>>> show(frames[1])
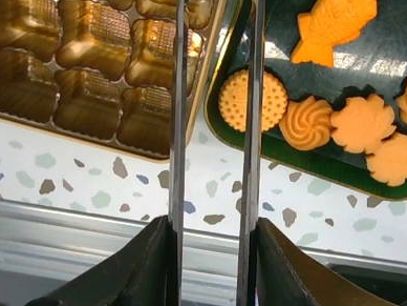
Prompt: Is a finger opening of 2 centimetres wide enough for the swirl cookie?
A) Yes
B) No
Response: B

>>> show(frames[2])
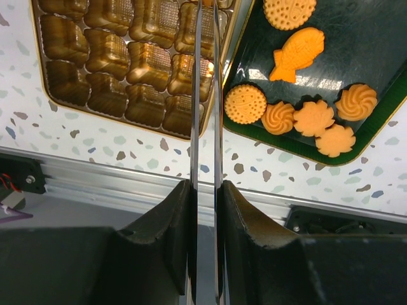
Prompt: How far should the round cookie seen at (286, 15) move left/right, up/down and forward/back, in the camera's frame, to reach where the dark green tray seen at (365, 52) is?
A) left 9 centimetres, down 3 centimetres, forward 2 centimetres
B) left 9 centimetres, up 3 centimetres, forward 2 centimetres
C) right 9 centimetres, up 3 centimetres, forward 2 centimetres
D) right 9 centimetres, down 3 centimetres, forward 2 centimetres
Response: D

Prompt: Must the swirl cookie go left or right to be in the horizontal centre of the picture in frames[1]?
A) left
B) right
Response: A

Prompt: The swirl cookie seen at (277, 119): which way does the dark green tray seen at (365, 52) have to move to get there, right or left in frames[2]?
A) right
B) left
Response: B

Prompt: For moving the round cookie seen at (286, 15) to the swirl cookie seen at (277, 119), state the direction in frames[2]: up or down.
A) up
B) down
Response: B

